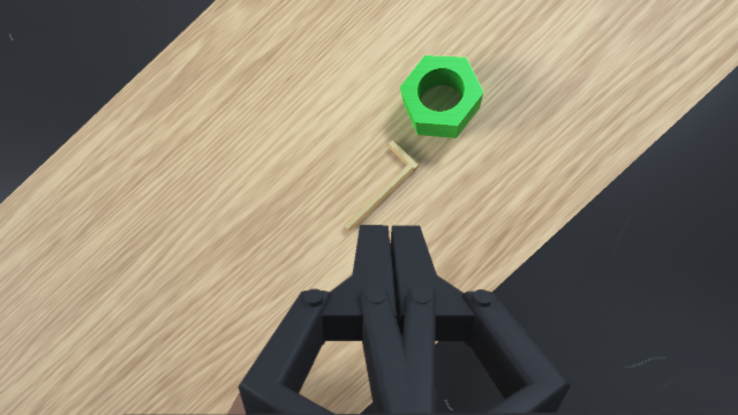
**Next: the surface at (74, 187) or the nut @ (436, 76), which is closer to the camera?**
The nut @ (436, 76)

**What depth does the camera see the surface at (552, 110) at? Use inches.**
8.8 inches

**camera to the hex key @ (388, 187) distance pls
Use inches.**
9.0 inches

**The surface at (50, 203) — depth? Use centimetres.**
27.2 centimetres

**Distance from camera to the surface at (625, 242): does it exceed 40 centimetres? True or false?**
False

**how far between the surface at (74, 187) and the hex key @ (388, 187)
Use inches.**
8.3 inches

